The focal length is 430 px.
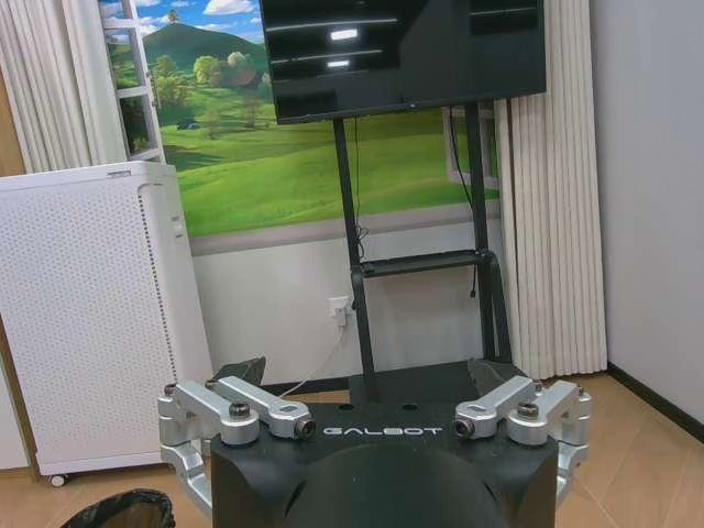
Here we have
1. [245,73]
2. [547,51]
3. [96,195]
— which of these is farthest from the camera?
[245,73]

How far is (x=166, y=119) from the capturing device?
178.1 centimetres

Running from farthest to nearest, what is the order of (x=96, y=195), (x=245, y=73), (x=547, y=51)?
(x=245, y=73)
(x=547, y=51)
(x=96, y=195)

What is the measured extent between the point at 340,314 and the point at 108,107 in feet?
4.091

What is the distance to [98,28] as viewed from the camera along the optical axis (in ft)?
5.396

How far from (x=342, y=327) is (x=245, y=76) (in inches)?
44.63

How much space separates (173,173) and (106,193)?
0.281 meters

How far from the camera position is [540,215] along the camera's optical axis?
1.693 m

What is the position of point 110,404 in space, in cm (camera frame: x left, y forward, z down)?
(79.6, 144.2, 46.2)

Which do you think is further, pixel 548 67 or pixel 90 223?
pixel 548 67

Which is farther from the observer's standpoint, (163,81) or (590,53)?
(163,81)

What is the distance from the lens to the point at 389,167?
1808 mm

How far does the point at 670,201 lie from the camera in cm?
135.9

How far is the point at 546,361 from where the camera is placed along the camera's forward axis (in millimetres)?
1790

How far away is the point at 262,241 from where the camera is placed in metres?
1.873

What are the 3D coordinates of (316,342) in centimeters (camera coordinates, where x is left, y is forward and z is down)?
(13.9, 195.6, 34.2)

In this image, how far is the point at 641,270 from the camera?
153.3 cm

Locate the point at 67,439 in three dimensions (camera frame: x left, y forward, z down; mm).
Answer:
(957, 1466, 591)

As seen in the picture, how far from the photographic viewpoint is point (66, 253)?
1348mm

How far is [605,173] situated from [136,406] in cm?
191.3

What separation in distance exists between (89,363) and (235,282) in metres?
0.660

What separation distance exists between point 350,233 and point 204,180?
0.670 metres
